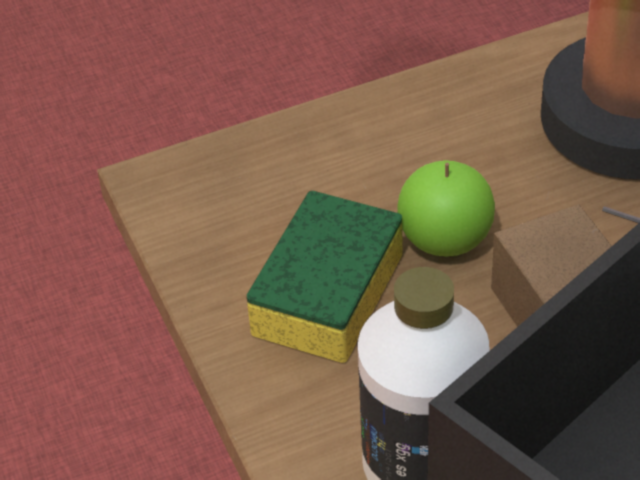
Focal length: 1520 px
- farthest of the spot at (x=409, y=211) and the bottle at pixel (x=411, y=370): The spot at (x=409, y=211).
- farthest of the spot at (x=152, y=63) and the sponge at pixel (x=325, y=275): The spot at (x=152, y=63).
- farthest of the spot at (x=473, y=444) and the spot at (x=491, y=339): The spot at (x=491, y=339).
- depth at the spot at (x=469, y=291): 37.1in.
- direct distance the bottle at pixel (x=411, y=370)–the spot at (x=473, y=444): 2.2in.
